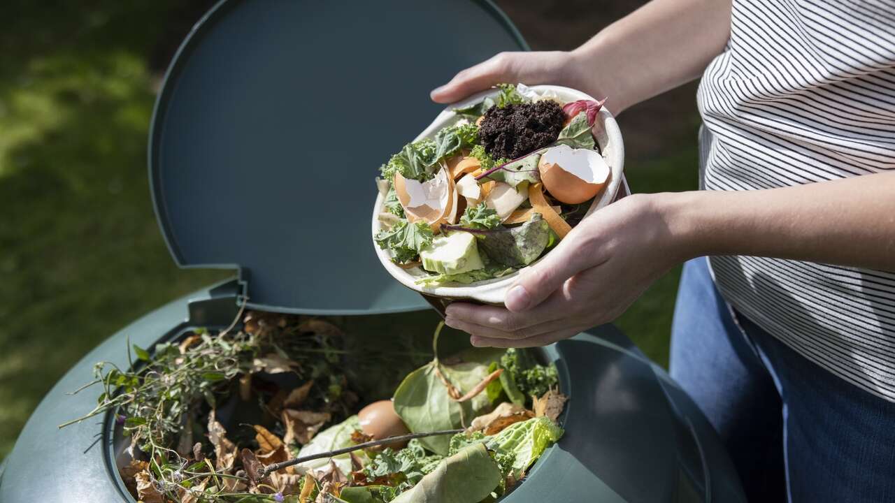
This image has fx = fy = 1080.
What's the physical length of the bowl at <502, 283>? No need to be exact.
197 millimetres

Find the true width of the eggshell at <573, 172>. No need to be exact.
40 millimetres

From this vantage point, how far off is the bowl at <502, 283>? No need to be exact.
768 millimetres

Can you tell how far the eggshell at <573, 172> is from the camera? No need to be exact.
770 millimetres

